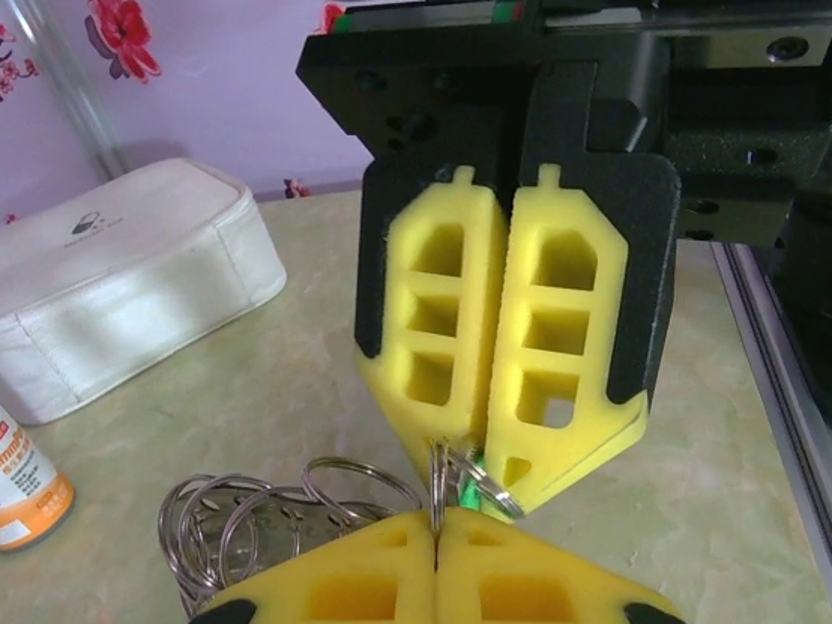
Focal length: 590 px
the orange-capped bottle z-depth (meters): 0.338
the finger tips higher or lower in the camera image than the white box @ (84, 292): lower
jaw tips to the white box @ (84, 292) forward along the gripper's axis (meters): 0.317
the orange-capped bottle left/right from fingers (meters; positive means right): -0.246
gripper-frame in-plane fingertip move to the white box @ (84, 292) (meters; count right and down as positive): [-0.265, 0.124]
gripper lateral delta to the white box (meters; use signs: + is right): -0.265
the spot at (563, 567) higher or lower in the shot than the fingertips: lower
